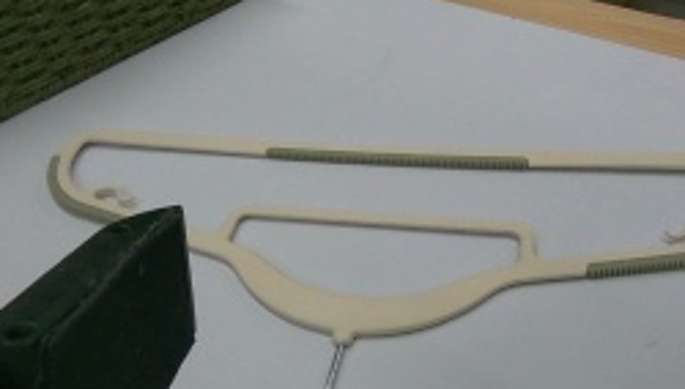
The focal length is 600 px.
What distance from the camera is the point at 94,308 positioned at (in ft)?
0.23

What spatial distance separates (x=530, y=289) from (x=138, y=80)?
321mm

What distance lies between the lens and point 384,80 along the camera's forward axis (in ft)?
1.31

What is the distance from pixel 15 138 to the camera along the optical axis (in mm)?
405

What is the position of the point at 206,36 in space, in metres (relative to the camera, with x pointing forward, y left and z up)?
(0.483, 0.106, 0.125)

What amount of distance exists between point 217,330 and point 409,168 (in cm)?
13.3

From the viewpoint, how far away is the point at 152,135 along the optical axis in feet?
1.25

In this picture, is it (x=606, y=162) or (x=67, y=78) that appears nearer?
(x=606, y=162)

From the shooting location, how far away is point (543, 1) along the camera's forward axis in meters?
0.49

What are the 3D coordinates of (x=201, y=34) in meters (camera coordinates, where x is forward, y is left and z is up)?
(0.488, 0.112, 0.129)

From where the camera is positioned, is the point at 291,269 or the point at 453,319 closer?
the point at 453,319

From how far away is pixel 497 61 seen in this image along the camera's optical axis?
396 millimetres

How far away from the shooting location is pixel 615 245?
0.866 feet

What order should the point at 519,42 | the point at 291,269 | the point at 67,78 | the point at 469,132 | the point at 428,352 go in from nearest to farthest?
1. the point at 428,352
2. the point at 291,269
3. the point at 469,132
4. the point at 519,42
5. the point at 67,78

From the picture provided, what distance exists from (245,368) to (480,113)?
0.20m

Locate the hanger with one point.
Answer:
(390, 310)

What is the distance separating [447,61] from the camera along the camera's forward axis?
40.5 centimetres

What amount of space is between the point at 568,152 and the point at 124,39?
33.4cm
